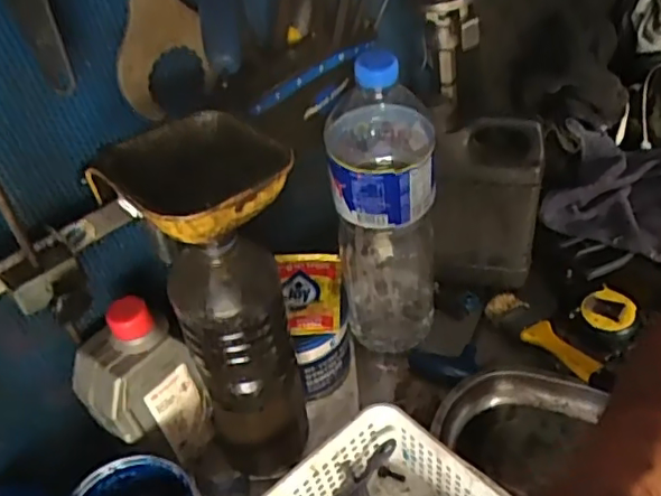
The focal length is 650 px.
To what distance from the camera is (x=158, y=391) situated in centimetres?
51.8

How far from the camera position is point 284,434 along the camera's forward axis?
1.771ft

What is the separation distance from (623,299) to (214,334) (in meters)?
0.415

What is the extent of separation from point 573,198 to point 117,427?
0.478 metres

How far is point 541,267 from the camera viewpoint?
2.259 feet

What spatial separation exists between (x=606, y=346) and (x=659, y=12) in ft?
1.403

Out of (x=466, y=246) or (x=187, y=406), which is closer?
(x=187, y=406)

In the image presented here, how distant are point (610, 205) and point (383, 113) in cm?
26.7

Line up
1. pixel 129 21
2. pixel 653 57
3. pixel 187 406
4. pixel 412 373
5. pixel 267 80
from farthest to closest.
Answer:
pixel 653 57, pixel 412 373, pixel 187 406, pixel 267 80, pixel 129 21

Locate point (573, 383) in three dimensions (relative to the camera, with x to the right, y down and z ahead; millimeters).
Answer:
(223, 125, 571)

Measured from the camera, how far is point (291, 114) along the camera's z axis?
52.9cm

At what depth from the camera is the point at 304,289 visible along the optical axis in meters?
0.602

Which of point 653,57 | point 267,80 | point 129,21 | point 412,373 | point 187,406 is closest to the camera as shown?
point 129,21

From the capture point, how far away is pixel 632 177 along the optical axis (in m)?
0.672

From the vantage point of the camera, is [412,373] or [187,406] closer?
[187,406]

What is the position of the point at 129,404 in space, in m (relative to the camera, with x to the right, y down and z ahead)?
(-0.151, 0.120, 0.505)

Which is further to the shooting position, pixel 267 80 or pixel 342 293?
pixel 342 293

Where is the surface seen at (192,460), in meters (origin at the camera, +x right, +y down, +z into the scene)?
(-0.124, 0.195, 0.597)

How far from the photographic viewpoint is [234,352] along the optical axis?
1.480 ft

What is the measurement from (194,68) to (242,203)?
161mm

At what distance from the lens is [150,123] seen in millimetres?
477

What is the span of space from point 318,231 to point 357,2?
0.257 metres

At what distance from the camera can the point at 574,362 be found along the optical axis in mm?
573
